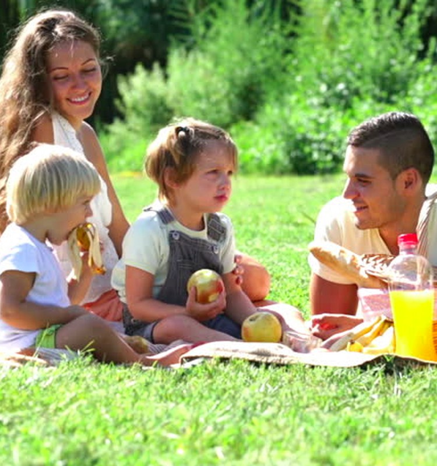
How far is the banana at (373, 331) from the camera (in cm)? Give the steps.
Opposite edges: (352, 339), (394, 339)
Real size ≈ 17.4 cm
Size in the image = 394 − 352 = 42 px
Focal length ≈ 2190 px
Distance from the camera = focal length × real size ÷ size in the image = 2190 × 17.4 ÷ 42 = 907.3 cm
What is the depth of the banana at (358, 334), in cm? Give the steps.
Opposite edges: (328, 341), (387, 345)
Real size ≈ 24.3 cm
Size in the image = √((387 − 328)² + (345 − 341)²) = 59 px
Distance from the camera = focal length × real size ÷ size in the image = 2190 × 24.3 ÷ 59 = 902.0 cm
